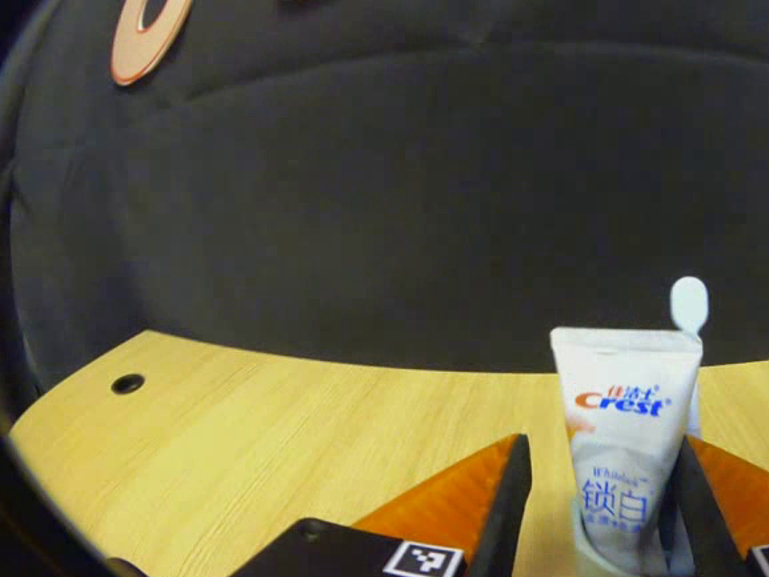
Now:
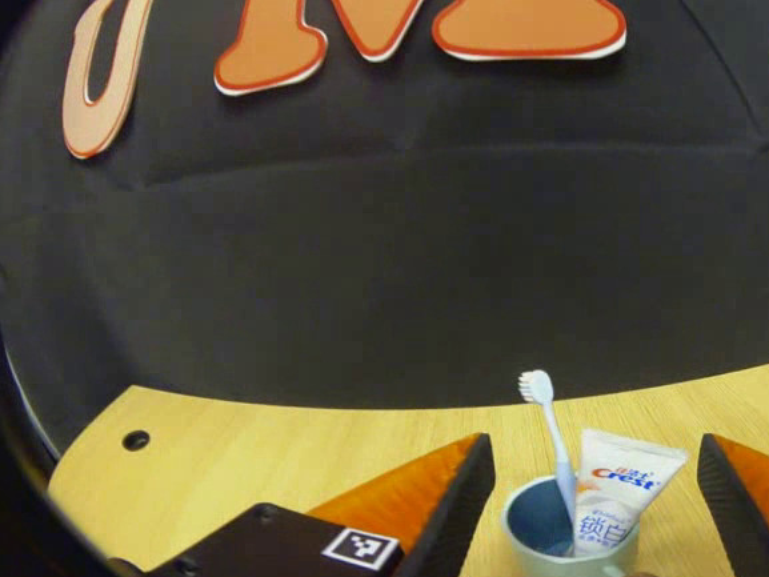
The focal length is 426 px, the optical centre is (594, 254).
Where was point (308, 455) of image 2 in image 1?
[317, 409]
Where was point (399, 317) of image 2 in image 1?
[448, 248]
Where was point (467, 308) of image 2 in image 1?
[531, 241]
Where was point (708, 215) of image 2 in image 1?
out of view
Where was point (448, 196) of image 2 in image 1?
[522, 101]
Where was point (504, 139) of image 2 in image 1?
[591, 39]
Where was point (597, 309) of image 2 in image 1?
[687, 255]
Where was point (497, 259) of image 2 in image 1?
[574, 180]
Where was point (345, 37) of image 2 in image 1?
out of view
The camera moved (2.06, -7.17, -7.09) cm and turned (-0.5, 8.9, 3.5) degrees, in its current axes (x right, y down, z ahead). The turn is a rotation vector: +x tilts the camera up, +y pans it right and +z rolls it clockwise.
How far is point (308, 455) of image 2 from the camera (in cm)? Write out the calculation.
Match in image 1: (317, 409)
Lens distortion: too large to triangulate
Depth by eye ≈ 34.8 cm
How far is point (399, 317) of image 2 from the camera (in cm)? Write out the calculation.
Match in image 1: (448, 248)
Lens distortion: too large to triangulate
Depth by eye ≈ 39.7 cm
